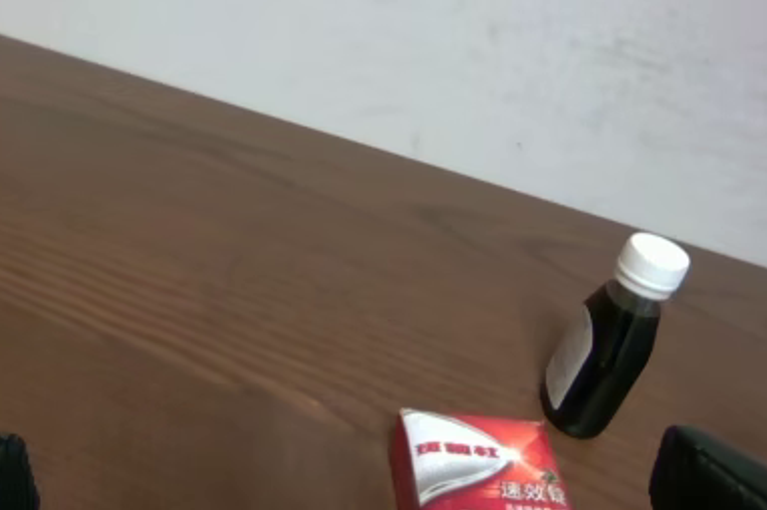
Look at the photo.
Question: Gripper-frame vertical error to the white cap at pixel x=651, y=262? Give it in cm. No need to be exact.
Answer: 8 cm down

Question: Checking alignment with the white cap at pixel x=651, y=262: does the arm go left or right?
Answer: Right

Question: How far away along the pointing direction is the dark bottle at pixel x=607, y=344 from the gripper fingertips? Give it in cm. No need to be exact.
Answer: Around 20 cm

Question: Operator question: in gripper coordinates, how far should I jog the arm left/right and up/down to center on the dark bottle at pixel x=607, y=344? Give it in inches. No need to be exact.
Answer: 6 in to the right, 5 in down

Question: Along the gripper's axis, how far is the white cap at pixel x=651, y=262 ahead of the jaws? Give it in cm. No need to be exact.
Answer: Around 20 cm

